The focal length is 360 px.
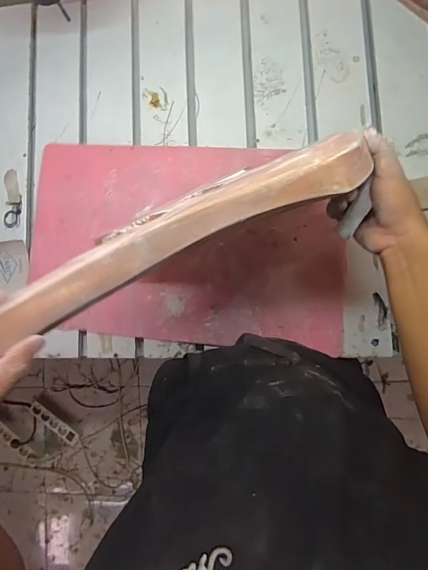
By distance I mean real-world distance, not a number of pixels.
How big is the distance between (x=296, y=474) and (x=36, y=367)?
53.12 inches

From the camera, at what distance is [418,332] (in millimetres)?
396

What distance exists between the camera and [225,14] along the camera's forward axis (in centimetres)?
60.4

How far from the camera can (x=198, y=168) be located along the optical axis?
1.968ft

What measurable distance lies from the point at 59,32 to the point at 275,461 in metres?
0.784

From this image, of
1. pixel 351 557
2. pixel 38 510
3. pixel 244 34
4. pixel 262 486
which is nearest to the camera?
pixel 351 557

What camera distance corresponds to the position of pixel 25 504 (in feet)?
4.781

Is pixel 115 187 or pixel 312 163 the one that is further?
pixel 115 187

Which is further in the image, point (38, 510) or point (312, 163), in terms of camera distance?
point (38, 510)

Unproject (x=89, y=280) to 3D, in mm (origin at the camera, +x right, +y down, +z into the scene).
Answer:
(-108, -6, 302)

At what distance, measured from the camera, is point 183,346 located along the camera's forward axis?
2.053 ft

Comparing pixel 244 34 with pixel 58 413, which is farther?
pixel 58 413

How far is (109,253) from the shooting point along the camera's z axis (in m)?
0.313

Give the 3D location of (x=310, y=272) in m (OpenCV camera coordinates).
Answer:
(0.154, -0.025, 0.604)

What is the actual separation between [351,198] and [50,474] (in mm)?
1558

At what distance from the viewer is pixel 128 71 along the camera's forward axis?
0.618 metres

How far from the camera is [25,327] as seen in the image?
278 mm

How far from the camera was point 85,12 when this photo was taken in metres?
0.615

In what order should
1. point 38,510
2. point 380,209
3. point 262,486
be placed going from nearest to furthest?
point 262,486 < point 380,209 < point 38,510

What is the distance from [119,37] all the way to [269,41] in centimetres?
28.1

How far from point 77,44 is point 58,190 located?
0.948 feet

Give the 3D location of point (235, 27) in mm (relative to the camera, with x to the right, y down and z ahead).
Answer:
(39, -473, 606)

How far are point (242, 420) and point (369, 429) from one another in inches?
4.97
